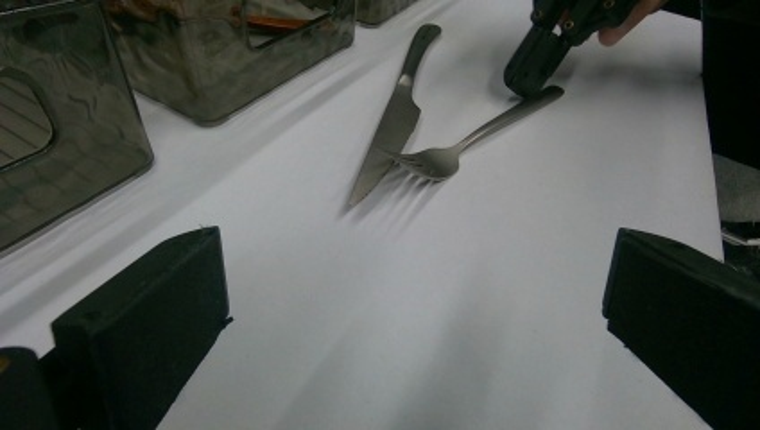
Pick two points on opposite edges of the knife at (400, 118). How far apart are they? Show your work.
True size ≈ 2.0 cm
Edges: (383, 111), (415, 124)
Size in the image = √((415 − 383)² + (124 − 111)²) = 35 px
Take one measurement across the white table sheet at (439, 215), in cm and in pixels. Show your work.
True size ≈ 32.6 cm
Edges: (74, 215), (716, 215)
Size in the image = 716 − 74 = 642 px
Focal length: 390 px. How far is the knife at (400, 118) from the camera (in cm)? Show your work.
Depth = focal length × true size ÷ size in the image = 390 × 2.0 ÷ 35 = 22.3 cm
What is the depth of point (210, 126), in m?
0.215
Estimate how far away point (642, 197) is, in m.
0.221
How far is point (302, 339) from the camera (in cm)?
14.1
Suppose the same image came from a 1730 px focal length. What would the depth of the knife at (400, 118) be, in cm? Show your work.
Depth = focal length × true size ÷ size in the image = 1730 × 2.0 ÷ 35 = 98.9 cm
